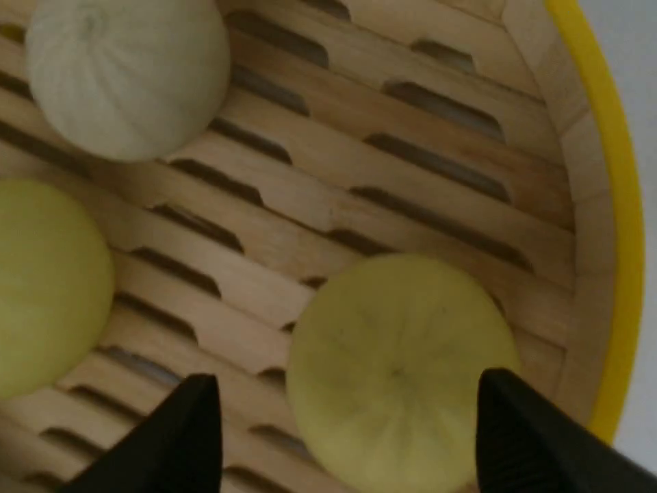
camera-to-point at (63, 350) distance (centimetres): 16
distance camera to the point at (150, 287) (centimetres): 18
the point at (311, 459) observed depth (centimetres): 16
shallower of the point at (502, 151) and the point at (582, 459): point at (582, 459)
the point at (285, 234) camera distance (centimetres): 18
depth at the point at (204, 165) (centimetres): 18
